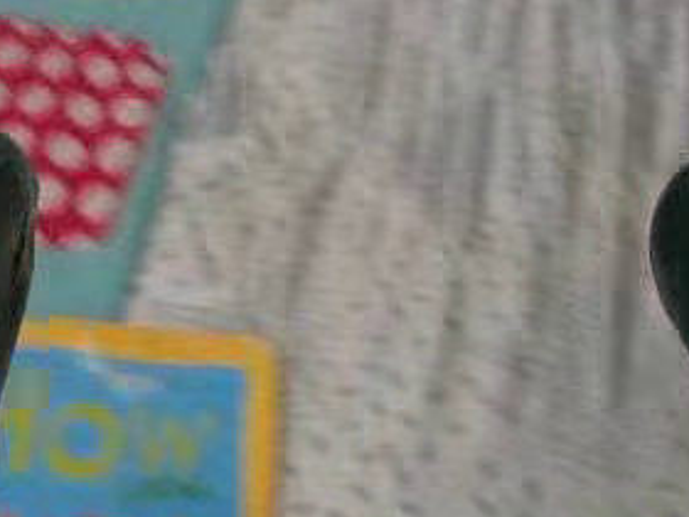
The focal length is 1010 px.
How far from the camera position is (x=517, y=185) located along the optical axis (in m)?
0.54

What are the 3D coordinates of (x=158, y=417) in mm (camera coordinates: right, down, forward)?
(-80, 67, 433)

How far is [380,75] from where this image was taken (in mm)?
577

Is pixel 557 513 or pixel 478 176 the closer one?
pixel 557 513

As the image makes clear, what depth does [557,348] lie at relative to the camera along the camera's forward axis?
0.48m

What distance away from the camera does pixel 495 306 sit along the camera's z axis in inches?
19.31

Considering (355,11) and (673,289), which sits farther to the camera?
(355,11)

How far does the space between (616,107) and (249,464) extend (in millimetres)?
302

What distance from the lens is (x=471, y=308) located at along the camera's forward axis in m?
0.49

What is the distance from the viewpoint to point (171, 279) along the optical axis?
18.99 inches

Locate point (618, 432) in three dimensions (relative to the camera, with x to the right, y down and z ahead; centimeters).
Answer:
(11.9, 7.4, 45.7)

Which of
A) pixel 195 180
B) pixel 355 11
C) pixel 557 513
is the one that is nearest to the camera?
pixel 557 513

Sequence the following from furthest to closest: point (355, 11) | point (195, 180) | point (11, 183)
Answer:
point (355, 11) > point (195, 180) > point (11, 183)

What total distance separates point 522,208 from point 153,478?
0.766ft

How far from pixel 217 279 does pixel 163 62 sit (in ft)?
0.48

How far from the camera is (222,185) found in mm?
519

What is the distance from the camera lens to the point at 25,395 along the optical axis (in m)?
0.43

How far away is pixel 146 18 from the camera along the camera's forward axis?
1.897 ft

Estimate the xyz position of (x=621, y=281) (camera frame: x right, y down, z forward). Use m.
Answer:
(0.135, 0.010, 0.505)

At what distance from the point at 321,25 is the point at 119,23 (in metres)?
0.12

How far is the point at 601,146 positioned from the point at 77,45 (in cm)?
30.2

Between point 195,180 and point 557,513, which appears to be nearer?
point 557,513

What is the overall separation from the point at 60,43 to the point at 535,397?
32.3 cm
